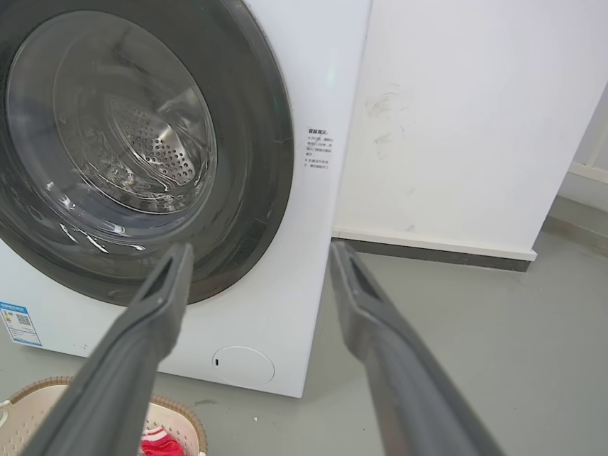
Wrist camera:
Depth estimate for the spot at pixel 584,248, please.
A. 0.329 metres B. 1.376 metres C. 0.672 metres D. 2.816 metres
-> B. 1.376 metres
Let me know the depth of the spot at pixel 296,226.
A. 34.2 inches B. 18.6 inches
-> B. 18.6 inches
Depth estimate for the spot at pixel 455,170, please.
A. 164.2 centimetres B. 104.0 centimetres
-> B. 104.0 centimetres
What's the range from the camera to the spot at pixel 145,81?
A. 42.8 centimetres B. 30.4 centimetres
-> A. 42.8 centimetres
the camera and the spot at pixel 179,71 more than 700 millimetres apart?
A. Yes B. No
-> B. No
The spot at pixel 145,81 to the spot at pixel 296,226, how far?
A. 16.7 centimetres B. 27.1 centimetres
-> B. 27.1 centimetres
